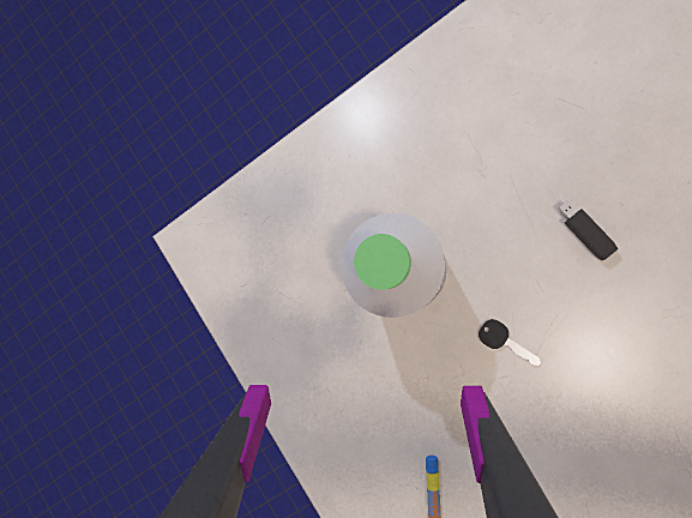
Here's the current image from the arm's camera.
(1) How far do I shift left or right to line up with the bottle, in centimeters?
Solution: right by 1.2 centimeters
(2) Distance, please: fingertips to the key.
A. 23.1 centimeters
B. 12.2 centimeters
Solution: A
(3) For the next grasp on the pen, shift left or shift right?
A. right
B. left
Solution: A
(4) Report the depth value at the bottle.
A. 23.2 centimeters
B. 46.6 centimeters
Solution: A
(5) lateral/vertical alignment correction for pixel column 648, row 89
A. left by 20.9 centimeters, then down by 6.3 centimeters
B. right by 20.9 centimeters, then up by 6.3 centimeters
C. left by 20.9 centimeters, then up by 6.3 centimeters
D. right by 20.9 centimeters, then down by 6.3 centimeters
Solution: B
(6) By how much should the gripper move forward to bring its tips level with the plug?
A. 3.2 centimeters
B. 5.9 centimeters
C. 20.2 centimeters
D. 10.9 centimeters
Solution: C
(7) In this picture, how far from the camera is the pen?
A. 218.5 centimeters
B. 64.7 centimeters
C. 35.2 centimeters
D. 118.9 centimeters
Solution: C
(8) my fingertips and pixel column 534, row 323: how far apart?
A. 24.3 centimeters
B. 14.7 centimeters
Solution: A
